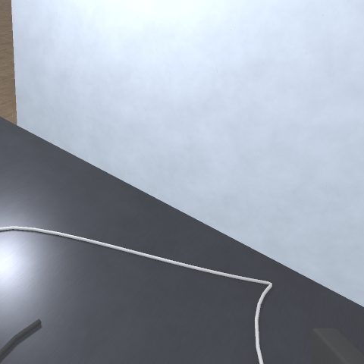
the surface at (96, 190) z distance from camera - 21.3 inches
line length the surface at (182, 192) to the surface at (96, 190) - 17.5 inches
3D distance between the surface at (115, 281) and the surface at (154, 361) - 4.0 inches
